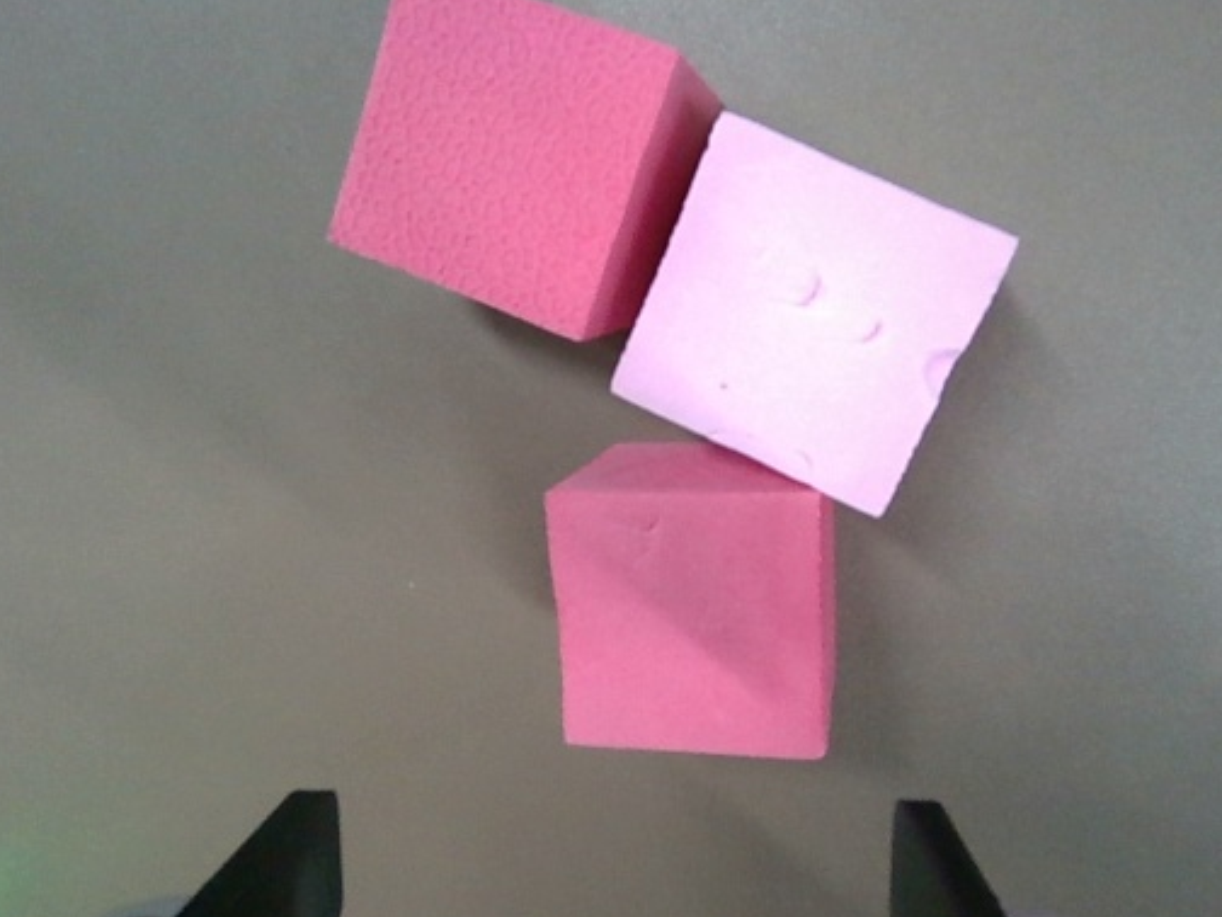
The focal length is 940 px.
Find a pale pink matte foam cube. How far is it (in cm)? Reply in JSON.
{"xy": [694, 561], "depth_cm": 20.1}
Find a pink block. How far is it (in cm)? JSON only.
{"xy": [532, 137], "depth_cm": 18.7}
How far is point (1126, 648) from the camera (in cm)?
24.5
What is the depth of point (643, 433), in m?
0.257
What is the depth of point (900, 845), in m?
0.145
